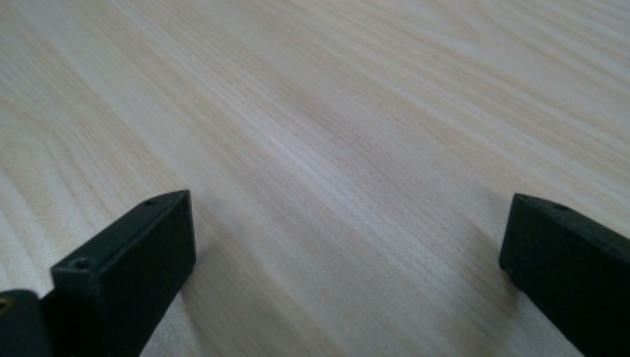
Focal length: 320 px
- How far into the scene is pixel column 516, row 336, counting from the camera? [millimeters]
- 91 mm
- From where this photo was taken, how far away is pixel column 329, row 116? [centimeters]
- 12.5 cm
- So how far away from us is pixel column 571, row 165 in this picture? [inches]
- 4.5 in
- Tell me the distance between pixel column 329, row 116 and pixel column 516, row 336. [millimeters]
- 92 mm
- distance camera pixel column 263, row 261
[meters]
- 0.101 m
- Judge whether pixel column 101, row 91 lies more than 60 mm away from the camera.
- Yes
